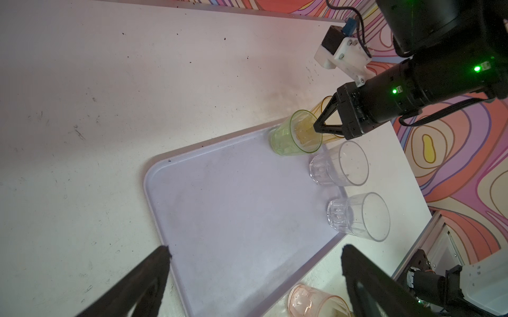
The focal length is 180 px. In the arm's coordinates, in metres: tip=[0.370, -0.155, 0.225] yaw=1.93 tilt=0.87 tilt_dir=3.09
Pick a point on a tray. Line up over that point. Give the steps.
Tray: at (237, 201)
Going straight down, the gripper lands at: (195, 231)
Offset right in the picture ≈ 0.067 m
Offset up in the picture ≈ 0.043 m
Picture right, in the arm's axes = (cos(yaw), sin(yaw)) = (cos(1.93), sin(1.93)) = (-0.352, 0.936)
Picture up, in the arm's axes = (-sin(yaw), cos(yaw)) = (-0.936, -0.352)
Move = offset right · picture right + offset up · picture up = 0.067 · (-0.352, 0.936) + 0.043 · (-0.936, -0.352) = (-0.064, 0.048) m
New position = tip + move = (0.370, -0.155) + (-0.064, 0.048) = (0.306, -0.107) m
Distance to move = √((-0.064)² + 0.048²) = 0.080 m
Already lined up (within 0.02 m)? 0.080 ≥ 0.02, so no
